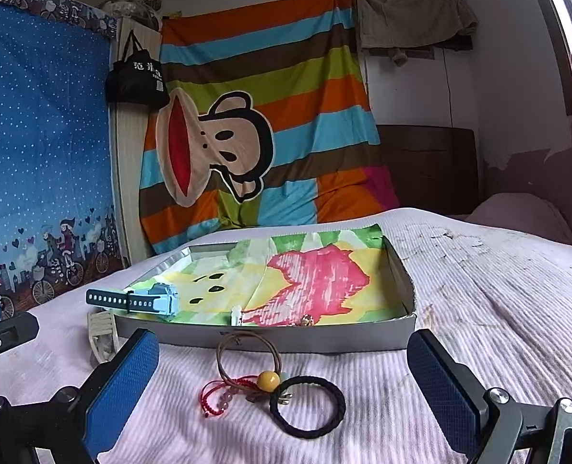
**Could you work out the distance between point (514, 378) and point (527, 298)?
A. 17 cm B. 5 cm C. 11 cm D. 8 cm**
C.

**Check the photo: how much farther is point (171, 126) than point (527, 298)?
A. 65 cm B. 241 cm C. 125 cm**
C.

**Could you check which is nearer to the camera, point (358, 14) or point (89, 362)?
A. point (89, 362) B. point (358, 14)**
A.

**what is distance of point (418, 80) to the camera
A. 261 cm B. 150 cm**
B.

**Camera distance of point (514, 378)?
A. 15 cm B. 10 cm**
A.

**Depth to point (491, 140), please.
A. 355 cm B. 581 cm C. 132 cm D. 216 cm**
C.

